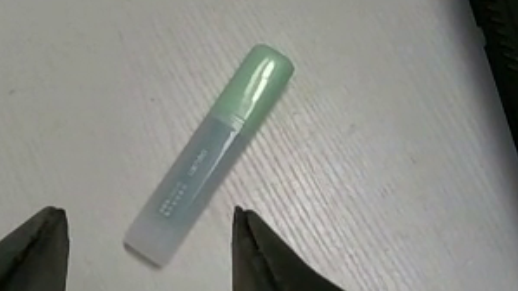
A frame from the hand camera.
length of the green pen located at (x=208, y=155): 119 mm
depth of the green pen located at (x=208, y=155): 322 mm
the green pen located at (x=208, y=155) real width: 23 mm
